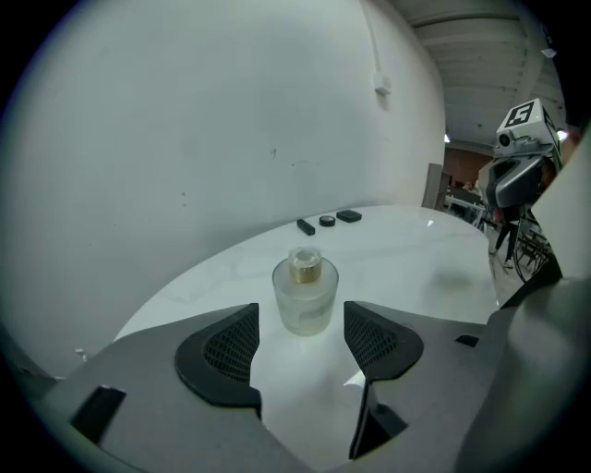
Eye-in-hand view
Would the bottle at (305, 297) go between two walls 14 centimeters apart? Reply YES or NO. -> YES
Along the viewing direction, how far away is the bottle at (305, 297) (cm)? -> 11.5 centimeters
